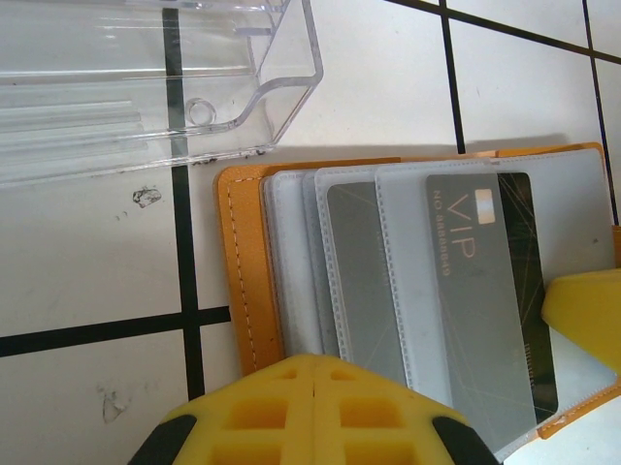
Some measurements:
### depth from camera for pixel column 539, row 262
Use cm. Answer in a sentence.
Pixel column 539, row 262 sits 13.2 cm from the camera.

### So how far away from us is pixel column 106, row 128 in this picture (cm)? Answer in a sentence.
Pixel column 106, row 128 lies at roughly 8.8 cm from the camera.

### Does pixel column 463, row 31 or pixel column 250, row 143 sit farther from the camera? Answer in a sentence.
Given pixel column 463, row 31 and pixel column 250, row 143, the farther one from the lens is pixel column 463, row 31.

### Does pixel column 266, row 259 fall at a range of less than 19 cm from the camera? (yes/no)
yes

### Tell me how far into the scene pixel column 50, row 63 sits, measured from the camera. Use cm. Answer in a sentence.
The depth at pixel column 50, row 63 is 8.4 cm.

### Work out how far pixel column 134, row 118 is from the camera's viewpoint. Use cm. Answer in a sentence.
Seen from the camera, pixel column 134, row 118 lies at a depth of 9.1 cm.

